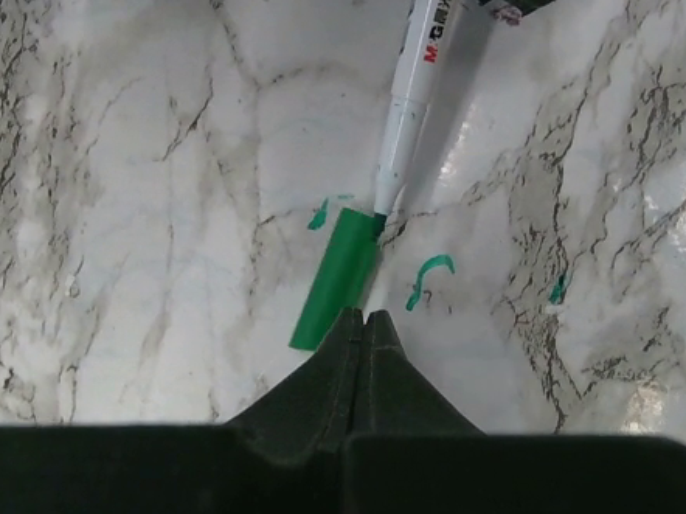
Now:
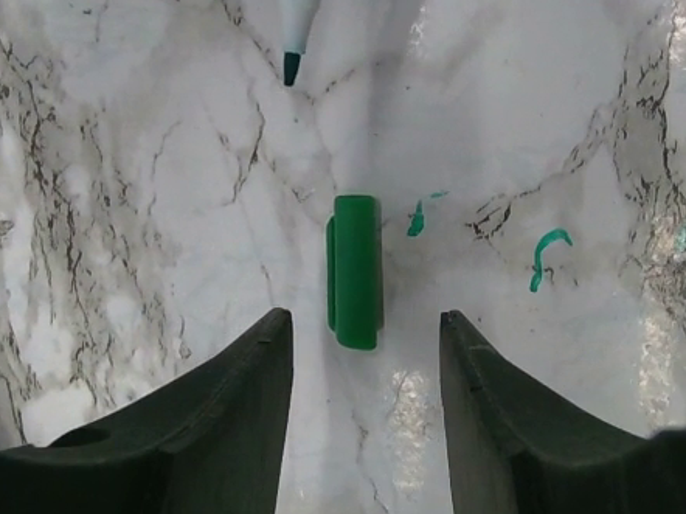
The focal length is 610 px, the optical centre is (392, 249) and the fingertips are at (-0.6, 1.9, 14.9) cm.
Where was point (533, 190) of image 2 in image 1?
[430, 212]
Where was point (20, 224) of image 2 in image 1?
out of view
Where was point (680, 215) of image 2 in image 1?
[559, 268]
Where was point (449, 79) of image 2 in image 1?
[380, 97]
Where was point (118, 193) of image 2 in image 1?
[66, 128]
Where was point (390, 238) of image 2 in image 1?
[290, 227]
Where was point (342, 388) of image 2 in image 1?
[206, 364]
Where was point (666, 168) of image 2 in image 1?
[554, 221]
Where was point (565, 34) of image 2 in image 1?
[489, 81]
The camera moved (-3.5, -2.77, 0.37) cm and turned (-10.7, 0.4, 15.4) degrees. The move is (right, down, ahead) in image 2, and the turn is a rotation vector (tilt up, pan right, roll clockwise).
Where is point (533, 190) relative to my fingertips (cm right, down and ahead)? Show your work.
Same point in image 1: (430, 212)
Lens distortion: small
Without the rotation = (430, 212) rotated by (10.7, -0.4, -15.4) degrees = (400, 88)
Disparity in x = 400 − 533 = -133 px
Pixels from centre = 400 − 392 = 8 px
Depth = (focal length × move right − pixels from centre × move ahead) ÷ disparity = (610 × (-3.5) − 8 × 0.37) ÷ (-133) = (-2135 − 2.96) ÷ (-133) = -2137.96 ÷ (-133) = 16.1 cm
Right of the camera = (x − centre x) × depth ÷ focal length = (533 − 392) × 16.1 ÷ 610 = 3.7 cm
Down from the camera = (y − centre y) × depth ÷ focal length = (190 − 249) × 16.1 ÷ 610 = -1.6 cm
From the fingertips = (right, down, depth) − fingertips = (3.7, -1.6, 16.1) − (-0.6, 1.9, 14.9) = (4.3, -3.5, 1.2) cm
Between the fingers? no
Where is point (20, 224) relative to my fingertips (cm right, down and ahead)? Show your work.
Same point in image 1: out of view, so can't triangulate
Depth by eye ≈ 19.0 cm
Right of the camera = (x − centre x) × depth ÷ focal length = (20 − 392) × 19.0 ÷ 610 = -11.6 cm
Down from the camera = (y − centre y) × depth ÷ focal length = (224 − 249) × 19.0 ÷ 610 = -0.8 cm
From the fingertips = (right, down, depth) − fingertips = (-11.6, -0.8, 19.0) − (-0.6, 1.9, 14.9) = (-11.0, -2.7, 4.1) cm
Between the fingers? no
